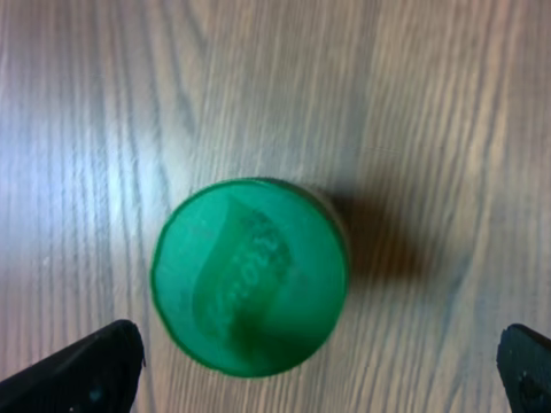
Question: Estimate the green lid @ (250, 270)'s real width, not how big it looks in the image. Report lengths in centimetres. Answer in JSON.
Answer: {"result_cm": 6.2}

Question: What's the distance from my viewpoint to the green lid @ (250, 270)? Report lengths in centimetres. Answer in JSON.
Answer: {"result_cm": 11.2}

